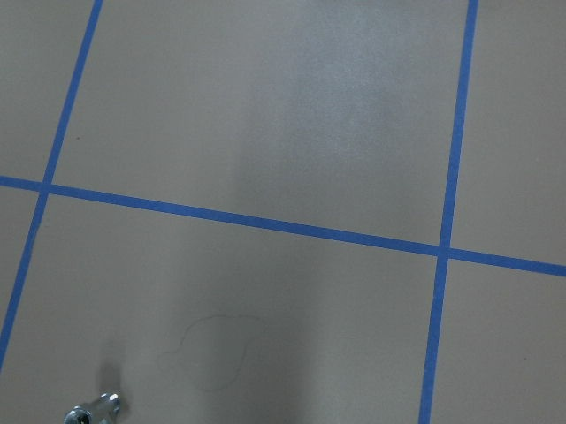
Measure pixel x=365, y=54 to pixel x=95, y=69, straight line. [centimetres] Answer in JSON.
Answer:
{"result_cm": 28.9}
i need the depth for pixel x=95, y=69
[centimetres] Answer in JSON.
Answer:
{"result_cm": 43.8}
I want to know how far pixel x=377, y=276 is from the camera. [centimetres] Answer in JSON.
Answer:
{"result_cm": 38.8}
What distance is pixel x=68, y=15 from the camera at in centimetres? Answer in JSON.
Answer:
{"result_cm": 45.0}
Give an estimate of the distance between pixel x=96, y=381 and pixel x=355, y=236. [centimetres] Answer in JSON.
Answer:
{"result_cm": 28.3}
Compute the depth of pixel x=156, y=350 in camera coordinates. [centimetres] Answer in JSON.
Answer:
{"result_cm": 38.9}
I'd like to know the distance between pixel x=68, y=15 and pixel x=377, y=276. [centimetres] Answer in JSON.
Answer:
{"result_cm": 43.5}
